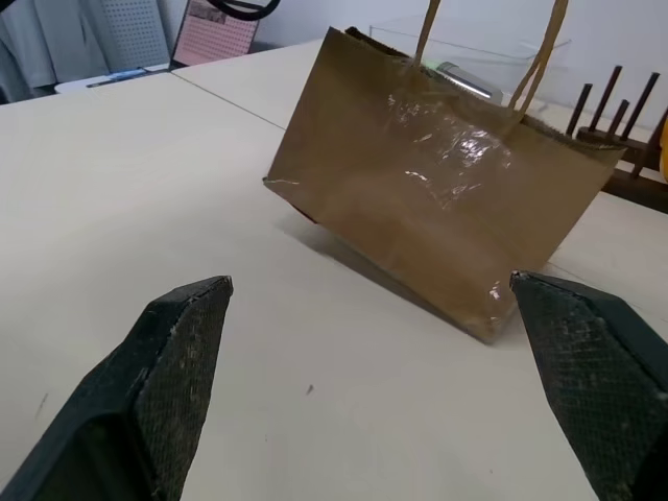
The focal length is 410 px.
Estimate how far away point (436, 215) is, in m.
0.262
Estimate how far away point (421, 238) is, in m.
0.266
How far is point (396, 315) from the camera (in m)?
0.277
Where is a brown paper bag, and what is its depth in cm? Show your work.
Location: (438, 184)
Opposite edges: (328, 31), (582, 214)
Apparent size = sqrt((582 - 328)**2 + (214 - 31)**2) = 313 px
Actual size ~ 19.6 cm
Distance = focal length * actual size / apparent size = 410 * 19.6 / 313 = 25.7 cm
